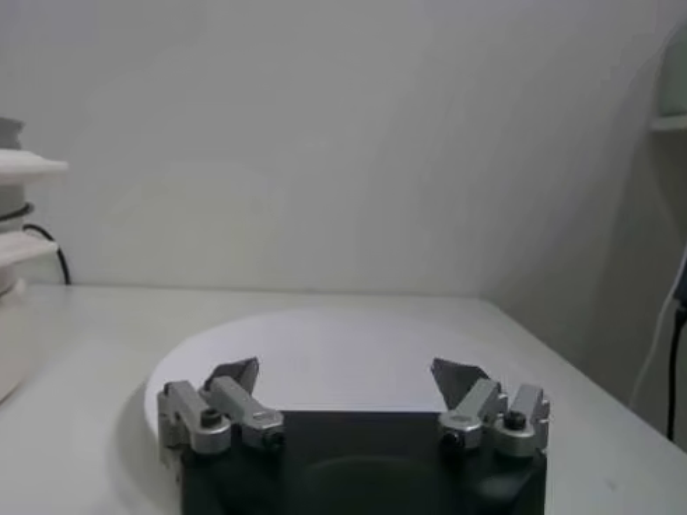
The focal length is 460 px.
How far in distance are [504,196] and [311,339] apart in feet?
1.304

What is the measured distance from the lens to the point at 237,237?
0.671m

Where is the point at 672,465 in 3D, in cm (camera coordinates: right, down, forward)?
(24.5, 15.5, 34.8)

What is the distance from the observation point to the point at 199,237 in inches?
26.16

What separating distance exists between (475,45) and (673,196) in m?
0.408

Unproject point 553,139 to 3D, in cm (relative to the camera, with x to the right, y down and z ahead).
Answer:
(31.4, -17.7, 69.7)

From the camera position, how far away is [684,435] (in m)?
0.786

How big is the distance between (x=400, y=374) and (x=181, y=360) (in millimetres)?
210

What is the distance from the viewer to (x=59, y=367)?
420 millimetres

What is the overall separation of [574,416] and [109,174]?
630 mm

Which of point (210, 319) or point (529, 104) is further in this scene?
point (529, 104)

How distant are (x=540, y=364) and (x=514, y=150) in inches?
13.17

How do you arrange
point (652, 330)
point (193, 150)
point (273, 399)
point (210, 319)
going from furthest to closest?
point (652, 330) > point (193, 150) > point (210, 319) > point (273, 399)

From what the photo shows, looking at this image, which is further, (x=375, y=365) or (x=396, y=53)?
(x=396, y=53)

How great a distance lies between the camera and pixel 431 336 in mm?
502

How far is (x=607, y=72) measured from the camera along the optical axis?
68.3 centimetres

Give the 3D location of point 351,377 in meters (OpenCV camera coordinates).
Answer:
(0.008, 0.116, 0.443)

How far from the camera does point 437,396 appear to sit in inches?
16.42

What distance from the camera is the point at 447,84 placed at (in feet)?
2.155

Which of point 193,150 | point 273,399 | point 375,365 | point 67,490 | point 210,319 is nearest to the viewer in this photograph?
point 67,490

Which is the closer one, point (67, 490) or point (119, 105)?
point (67, 490)

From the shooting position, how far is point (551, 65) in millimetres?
669
